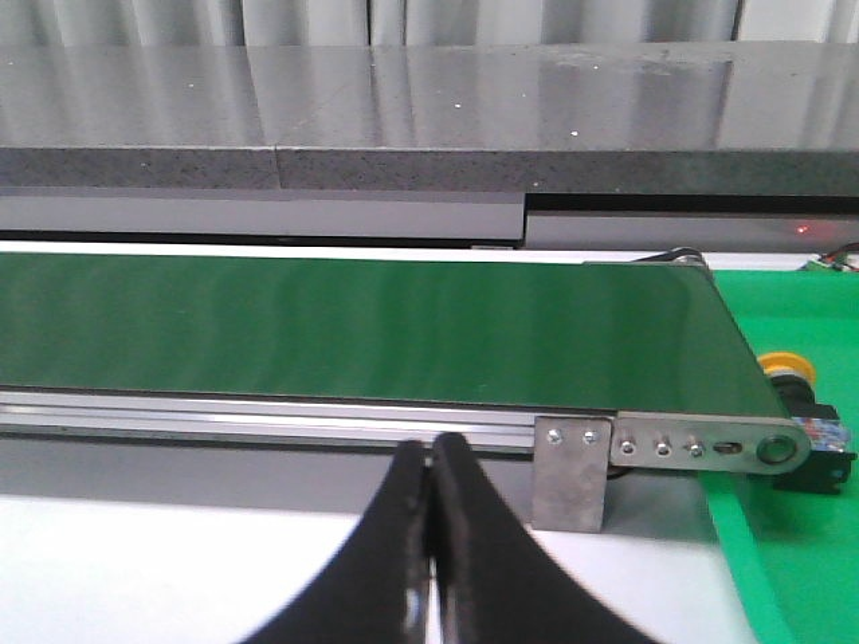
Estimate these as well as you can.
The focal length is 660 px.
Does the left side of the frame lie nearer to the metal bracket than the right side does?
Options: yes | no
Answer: no
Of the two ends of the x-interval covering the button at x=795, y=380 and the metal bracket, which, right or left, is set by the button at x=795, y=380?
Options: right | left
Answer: right
